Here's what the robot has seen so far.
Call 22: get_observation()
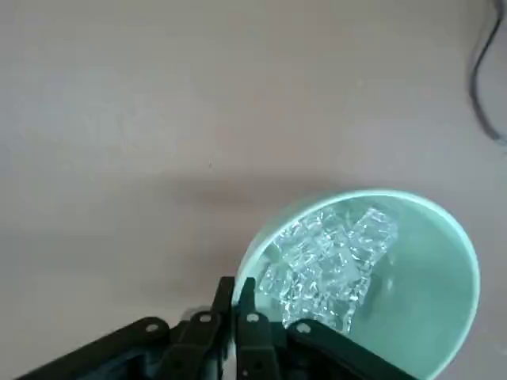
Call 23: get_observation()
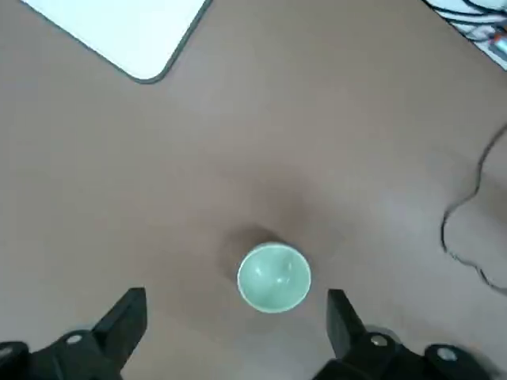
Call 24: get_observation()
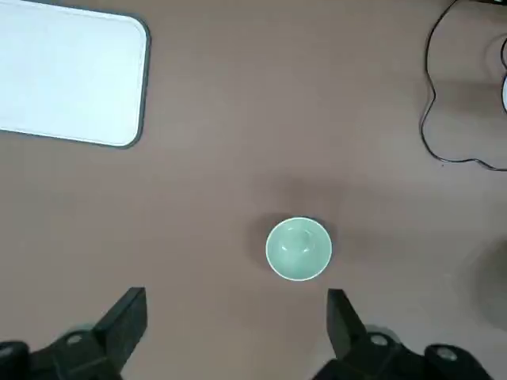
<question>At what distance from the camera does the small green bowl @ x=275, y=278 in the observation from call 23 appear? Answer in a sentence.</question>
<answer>The depth is 53.9 cm.</answer>
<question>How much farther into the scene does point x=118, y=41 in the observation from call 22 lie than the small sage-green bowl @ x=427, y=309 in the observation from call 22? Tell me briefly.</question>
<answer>About 9.1 cm.</answer>
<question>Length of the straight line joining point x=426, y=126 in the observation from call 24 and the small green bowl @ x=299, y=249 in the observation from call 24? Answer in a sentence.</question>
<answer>That's roughly 33.7 cm.</answer>
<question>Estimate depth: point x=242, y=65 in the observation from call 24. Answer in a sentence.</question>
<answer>It's 57.4 cm away.</answer>
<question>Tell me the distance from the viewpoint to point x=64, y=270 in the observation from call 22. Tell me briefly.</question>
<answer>26.3 cm, roughly.</answer>
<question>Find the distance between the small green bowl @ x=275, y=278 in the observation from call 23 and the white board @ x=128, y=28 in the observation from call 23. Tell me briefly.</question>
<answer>Looks like 46.9 cm.</answer>
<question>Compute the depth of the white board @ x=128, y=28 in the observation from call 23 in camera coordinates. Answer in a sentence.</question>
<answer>The white board @ x=128, y=28 in the observation from call 23 sits about 46.6 cm away.</answer>
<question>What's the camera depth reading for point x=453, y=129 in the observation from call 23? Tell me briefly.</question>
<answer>Roughly 51.2 cm.</answer>
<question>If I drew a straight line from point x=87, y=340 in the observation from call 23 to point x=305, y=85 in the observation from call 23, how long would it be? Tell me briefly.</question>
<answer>Looks like 47.6 cm.</answer>
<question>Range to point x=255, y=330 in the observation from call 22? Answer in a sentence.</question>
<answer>It's 10.1 cm away.</answer>
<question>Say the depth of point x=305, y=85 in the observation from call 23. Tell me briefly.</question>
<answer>Close to 49.4 cm.</answer>
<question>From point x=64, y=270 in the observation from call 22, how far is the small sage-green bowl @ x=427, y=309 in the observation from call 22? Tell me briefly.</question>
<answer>roughly 27.4 cm</answer>
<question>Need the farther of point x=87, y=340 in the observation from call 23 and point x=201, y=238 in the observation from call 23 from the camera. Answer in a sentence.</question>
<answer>Point x=201, y=238 in the observation from call 23 is further away.</answer>
